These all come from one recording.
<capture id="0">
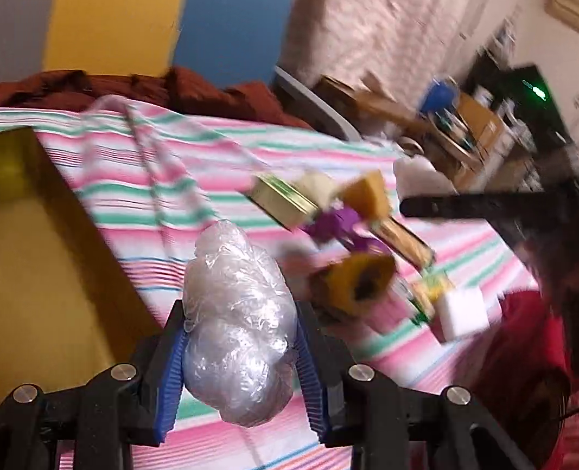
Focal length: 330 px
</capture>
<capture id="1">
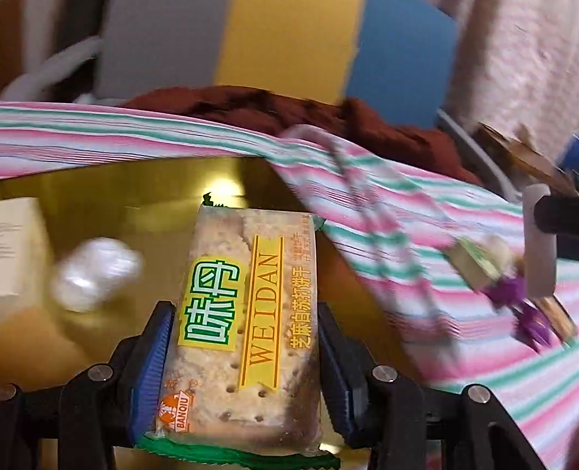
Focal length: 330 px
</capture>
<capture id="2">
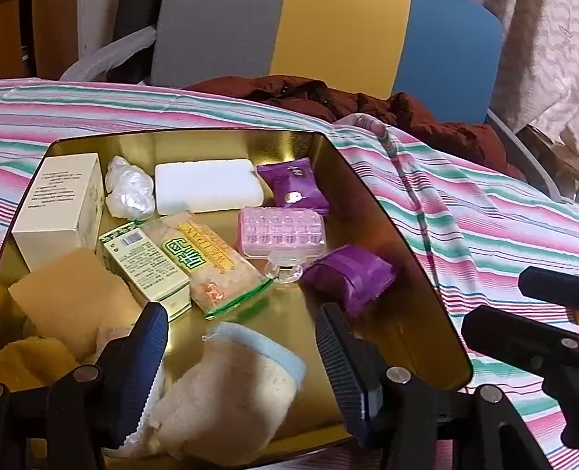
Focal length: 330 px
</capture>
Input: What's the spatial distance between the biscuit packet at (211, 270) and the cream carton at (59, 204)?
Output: 11.7 cm.
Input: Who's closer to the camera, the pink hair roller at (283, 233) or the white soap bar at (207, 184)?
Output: The pink hair roller.
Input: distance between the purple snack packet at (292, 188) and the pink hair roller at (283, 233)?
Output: 6.2 cm.
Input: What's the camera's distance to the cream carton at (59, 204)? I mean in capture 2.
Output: 18.9 cm.
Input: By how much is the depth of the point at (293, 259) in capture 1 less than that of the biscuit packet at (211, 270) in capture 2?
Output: 9.4 cm.
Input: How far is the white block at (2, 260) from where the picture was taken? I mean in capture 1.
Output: 15.5 cm.
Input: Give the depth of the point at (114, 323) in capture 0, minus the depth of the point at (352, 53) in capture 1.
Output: -67.8 cm.
